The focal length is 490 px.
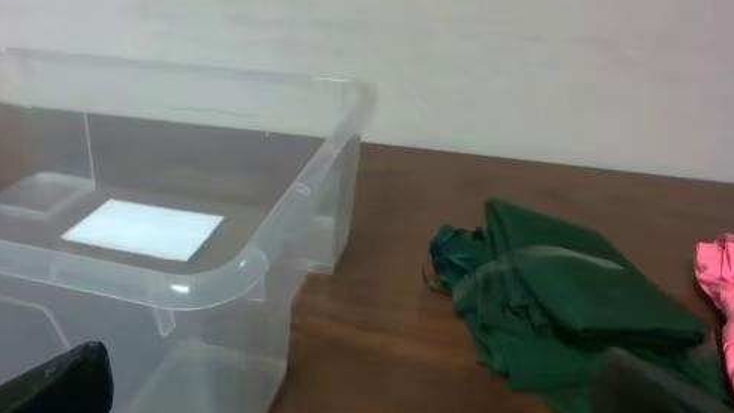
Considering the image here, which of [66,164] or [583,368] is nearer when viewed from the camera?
[583,368]

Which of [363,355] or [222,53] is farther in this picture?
[222,53]

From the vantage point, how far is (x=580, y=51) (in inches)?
21.32

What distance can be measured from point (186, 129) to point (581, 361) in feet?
1.225

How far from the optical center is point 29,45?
0.665 meters

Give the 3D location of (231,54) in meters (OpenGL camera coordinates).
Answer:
(-0.173, 0.194, -0.616)

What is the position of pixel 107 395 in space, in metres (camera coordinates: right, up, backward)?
(-0.051, -0.037, -0.093)

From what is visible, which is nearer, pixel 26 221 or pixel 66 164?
pixel 26 221

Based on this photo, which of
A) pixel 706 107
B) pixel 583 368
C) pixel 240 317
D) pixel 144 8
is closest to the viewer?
pixel 240 317

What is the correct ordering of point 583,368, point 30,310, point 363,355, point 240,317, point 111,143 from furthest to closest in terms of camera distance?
point 111,143
point 363,355
point 583,368
point 30,310
point 240,317

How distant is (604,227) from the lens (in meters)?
0.477

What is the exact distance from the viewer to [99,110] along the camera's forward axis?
46.2 cm

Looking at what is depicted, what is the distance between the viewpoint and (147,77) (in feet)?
1.435

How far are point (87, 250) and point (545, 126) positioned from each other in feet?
1.646

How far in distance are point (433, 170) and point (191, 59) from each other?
347 mm

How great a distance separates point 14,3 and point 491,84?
642mm

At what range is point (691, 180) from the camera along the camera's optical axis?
22.39 inches

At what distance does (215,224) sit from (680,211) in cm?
46.5

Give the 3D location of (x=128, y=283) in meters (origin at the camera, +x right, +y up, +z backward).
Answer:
(-0.089, -0.029, -0.178)

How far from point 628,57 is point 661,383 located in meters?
0.548

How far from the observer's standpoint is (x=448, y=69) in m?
0.577

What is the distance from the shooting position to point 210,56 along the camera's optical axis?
623 millimetres

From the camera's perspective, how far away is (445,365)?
0.319 metres
